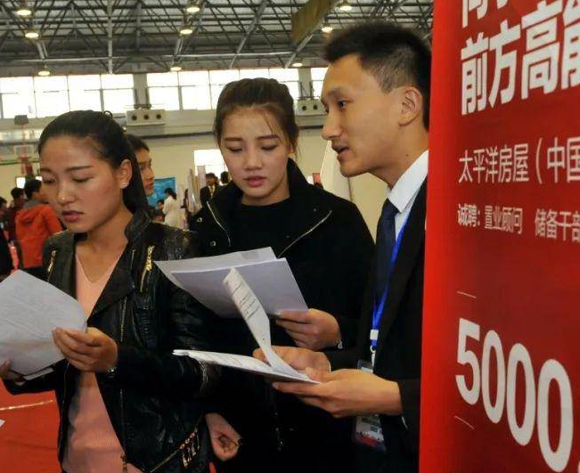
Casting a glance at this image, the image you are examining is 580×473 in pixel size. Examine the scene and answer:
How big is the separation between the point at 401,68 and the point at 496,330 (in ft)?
2.28

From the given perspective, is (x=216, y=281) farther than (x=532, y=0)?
Yes

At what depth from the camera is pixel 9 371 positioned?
4.98 feet

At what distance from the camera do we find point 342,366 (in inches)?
62.0

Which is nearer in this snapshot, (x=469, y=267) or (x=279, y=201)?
(x=469, y=267)

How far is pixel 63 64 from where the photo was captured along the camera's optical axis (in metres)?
19.7

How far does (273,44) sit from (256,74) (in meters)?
0.96

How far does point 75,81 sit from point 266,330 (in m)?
20.2

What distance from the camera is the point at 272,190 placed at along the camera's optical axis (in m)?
1.79

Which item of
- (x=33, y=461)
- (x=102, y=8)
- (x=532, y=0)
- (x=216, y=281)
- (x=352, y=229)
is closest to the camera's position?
(x=532, y=0)

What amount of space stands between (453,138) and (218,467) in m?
1.17

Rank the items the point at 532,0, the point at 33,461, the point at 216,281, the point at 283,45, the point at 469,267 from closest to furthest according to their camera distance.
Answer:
the point at 532,0
the point at 469,267
the point at 216,281
the point at 33,461
the point at 283,45

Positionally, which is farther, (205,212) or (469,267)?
(205,212)

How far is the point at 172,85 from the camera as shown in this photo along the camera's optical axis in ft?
67.6

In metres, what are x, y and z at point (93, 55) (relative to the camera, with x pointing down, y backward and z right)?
(-4.85, -19.01, -5.26)

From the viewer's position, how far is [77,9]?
634 inches

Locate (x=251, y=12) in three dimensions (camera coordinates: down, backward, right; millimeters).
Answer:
(-5698, -18042, -974)

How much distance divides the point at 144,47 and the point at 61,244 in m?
19.2

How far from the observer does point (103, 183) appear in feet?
5.09

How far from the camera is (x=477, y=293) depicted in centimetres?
84

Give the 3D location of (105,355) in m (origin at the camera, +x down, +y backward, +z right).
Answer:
(0.22, -1.33, -0.35)

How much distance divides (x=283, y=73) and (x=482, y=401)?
68.6ft

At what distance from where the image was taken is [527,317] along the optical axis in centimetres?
73
